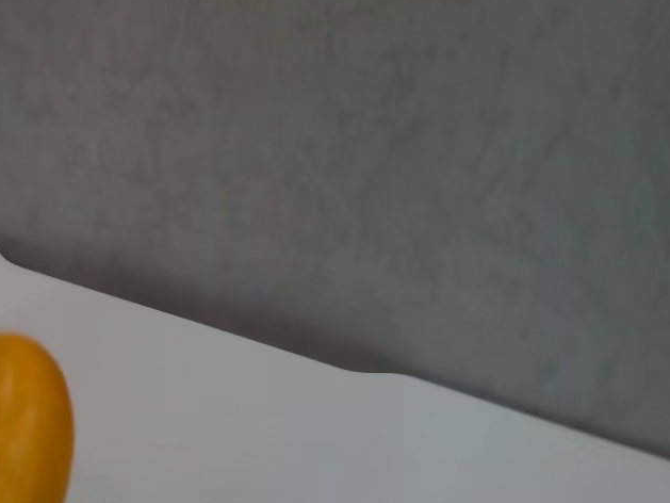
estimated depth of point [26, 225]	60.1 centimeters
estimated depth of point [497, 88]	46.5 centimeters
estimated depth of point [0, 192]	59.4 centimeters
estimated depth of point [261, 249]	55.5 centimeters
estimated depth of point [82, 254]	59.8 centimeters
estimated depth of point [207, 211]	55.3 centimeters
